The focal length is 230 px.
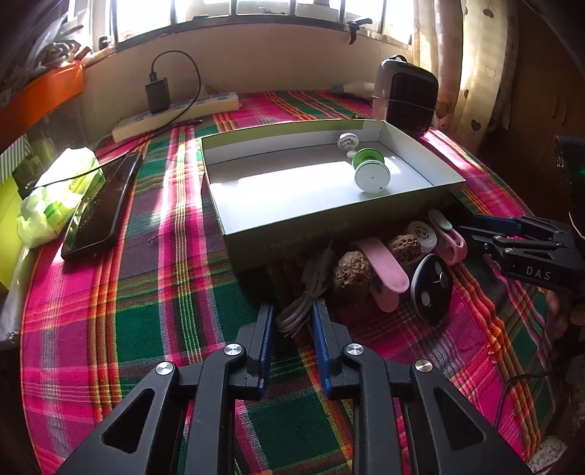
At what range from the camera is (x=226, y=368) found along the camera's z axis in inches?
2.57

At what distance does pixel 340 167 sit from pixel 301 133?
0.205 feet

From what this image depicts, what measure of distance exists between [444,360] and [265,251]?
0.137 meters

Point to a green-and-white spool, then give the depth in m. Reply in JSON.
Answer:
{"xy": [368, 171], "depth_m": 0.192}

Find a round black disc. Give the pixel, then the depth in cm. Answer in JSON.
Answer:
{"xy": [432, 289], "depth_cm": 12.1}

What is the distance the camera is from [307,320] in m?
0.122

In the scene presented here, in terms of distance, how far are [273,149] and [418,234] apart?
0.179 meters

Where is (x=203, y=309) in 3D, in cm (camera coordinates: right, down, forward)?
(-5.4, 4.3, 12.5)

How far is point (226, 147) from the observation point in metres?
0.219

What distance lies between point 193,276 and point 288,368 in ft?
0.277

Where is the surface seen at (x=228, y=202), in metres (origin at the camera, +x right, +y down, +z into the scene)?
(-0.054, -0.030, 0.185)

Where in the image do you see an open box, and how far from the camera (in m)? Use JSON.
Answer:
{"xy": [329, 228], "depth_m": 0.143}

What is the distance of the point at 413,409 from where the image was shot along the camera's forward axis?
0.160ft

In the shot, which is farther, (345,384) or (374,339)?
(374,339)

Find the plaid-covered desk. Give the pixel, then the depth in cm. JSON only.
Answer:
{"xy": [146, 293], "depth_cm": 12.8}

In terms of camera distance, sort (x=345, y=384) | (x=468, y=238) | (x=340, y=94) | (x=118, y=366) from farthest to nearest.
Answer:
(x=340, y=94)
(x=468, y=238)
(x=118, y=366)
(x=345, y=384)

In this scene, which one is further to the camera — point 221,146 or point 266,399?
point 221,146

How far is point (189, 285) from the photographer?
13.5 cm

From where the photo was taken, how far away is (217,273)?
142 mm

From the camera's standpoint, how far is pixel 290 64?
1.471 ft

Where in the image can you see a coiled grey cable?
(306,300)

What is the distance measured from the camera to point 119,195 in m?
0.180
